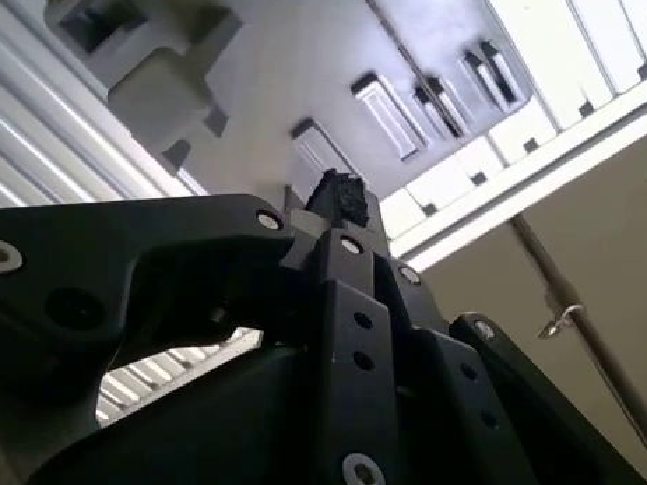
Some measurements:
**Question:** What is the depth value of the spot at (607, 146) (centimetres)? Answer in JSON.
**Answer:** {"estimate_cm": 35.8}

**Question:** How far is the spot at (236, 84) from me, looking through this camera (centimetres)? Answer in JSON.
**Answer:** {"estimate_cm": 32.8}

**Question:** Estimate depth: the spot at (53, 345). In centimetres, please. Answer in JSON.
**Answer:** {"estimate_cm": 6.4}

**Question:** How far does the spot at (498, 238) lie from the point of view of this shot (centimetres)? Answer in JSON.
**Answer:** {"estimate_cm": 133.9}

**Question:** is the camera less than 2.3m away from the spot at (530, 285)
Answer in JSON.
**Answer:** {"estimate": true}

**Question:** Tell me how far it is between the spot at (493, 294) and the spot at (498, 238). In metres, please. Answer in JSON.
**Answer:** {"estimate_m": 0.173}

